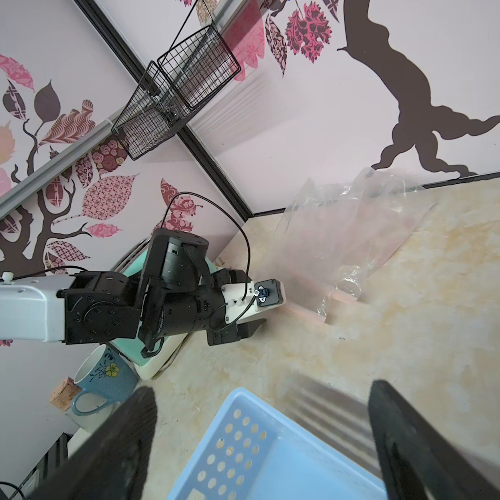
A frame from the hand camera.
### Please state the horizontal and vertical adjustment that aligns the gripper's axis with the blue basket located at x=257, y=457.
left 0.007 m, then down 0.254 m

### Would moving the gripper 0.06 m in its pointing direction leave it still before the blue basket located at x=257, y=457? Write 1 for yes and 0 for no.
1

